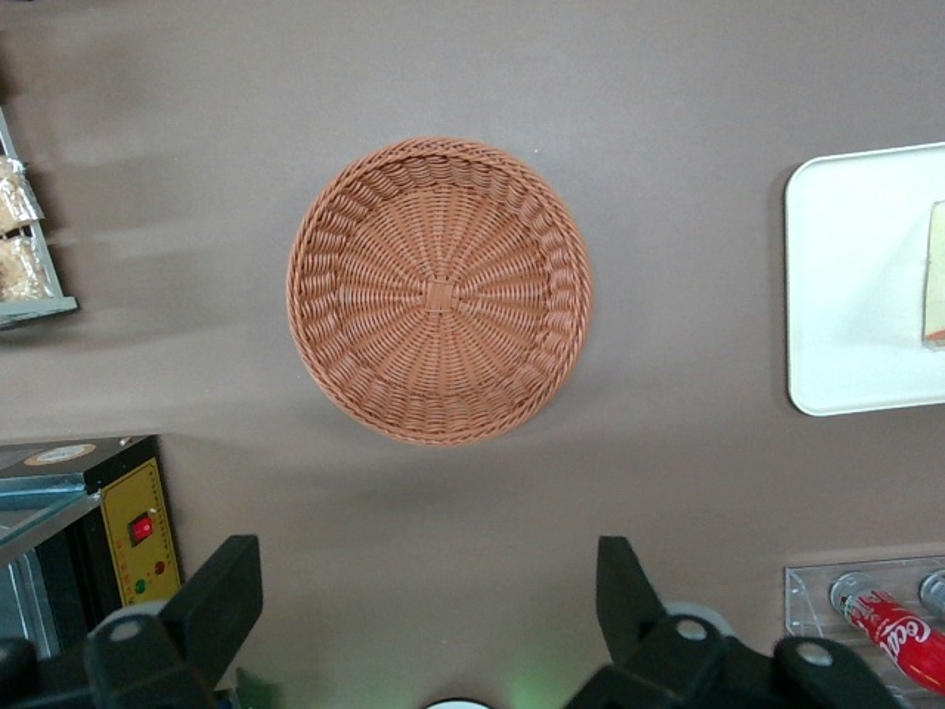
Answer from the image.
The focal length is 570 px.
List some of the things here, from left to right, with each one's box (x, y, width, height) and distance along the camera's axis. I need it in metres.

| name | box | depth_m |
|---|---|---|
| gray rack | [0, 108, 78, 221] | 0.542 |
| clear plastic food bag | [0, 236, 53, 65] | 0.564 |
| round wicker basket | [288, 137, 304, 308] | 0.590 |
| white tray | [786, 143, 159, 274] | 0.574 |
| clear plastic tray | [786, 555, 159, 154] | 0.654 |
| red soda bottle | [830, 572, 115, 124] | 0.545 |

